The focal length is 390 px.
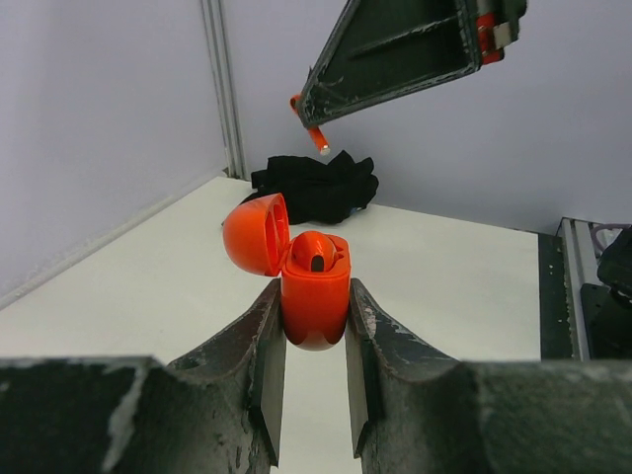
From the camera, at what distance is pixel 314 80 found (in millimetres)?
178

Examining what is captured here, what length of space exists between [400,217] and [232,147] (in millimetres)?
459

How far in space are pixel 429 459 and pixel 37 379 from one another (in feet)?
0.146

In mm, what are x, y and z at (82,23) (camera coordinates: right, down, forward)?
(-365, -324, 579)

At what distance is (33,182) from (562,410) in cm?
69.8

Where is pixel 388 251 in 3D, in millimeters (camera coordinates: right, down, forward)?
(111, 25, 648)

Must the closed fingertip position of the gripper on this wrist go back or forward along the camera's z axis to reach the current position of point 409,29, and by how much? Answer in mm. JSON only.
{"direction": "forward", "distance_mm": 21}

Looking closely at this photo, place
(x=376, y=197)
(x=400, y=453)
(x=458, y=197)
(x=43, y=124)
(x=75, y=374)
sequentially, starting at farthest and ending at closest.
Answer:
(x=376, y=197)
(x=458, y=197)
(x=43, y=124)
(x=400, y=453)
(x=75, y=374)

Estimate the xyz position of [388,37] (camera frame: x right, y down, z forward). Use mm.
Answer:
(30, -89, 171)

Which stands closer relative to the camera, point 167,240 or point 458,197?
point 167,240

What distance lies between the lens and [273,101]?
2.776 ft

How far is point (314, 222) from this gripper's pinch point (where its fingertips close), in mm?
579

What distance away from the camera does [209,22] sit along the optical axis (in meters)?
0.798

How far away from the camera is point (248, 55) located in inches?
32.11

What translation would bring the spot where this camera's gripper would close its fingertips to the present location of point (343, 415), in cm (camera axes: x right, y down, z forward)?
(2.4, 16.7, 25.0)

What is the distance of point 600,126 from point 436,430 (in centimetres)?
76.1

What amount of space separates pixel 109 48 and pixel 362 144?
482 mm

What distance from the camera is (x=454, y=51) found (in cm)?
17.1

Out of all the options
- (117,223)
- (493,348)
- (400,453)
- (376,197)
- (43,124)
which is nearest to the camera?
(400,453)

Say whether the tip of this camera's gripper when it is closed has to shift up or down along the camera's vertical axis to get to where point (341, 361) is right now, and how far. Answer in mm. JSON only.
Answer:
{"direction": "down", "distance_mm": 130}

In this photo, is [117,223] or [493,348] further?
[117,223]

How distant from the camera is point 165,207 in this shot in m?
0.795

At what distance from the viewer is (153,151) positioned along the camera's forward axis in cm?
75.2

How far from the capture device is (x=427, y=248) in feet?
2.135

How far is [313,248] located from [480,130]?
687mm

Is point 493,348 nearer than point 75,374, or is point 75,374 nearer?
point 75,374

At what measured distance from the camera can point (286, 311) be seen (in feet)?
0.365
